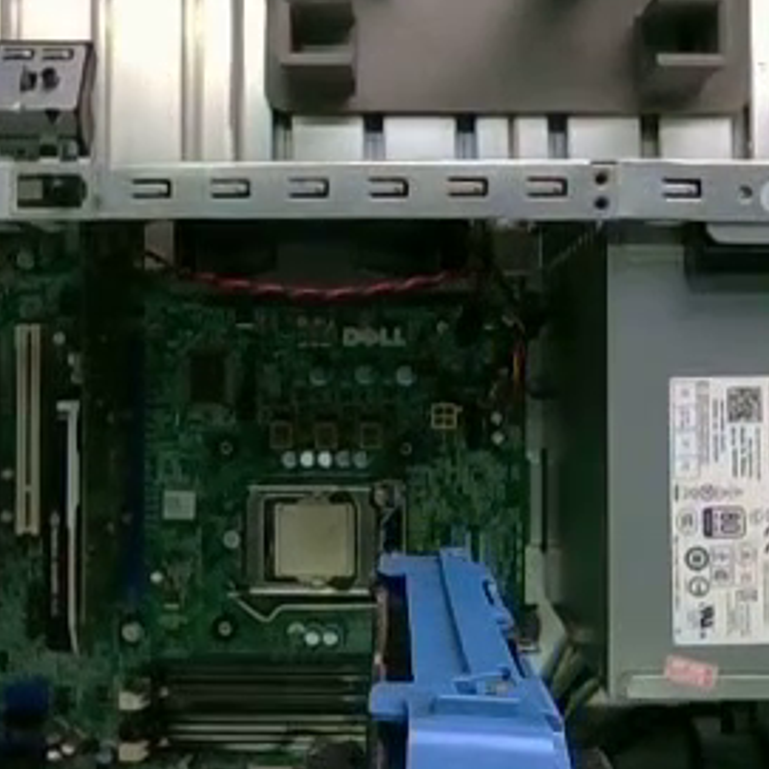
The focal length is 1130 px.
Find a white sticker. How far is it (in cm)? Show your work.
Pixel: (744, 432)
Endpoints: (744, 378), (744, 645)
Size in the image = 645 - 378 = 267 px
Actual size ≈ 7.7 cm
Depth = focal length · actual size / size in the image = 1130 · 7.7 / 267 = 32.6 cm
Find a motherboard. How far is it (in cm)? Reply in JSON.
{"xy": [188, 455], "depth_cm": 46.3}
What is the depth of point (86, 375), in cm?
39.7
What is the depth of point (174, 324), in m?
0.47
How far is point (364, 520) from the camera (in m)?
0.46
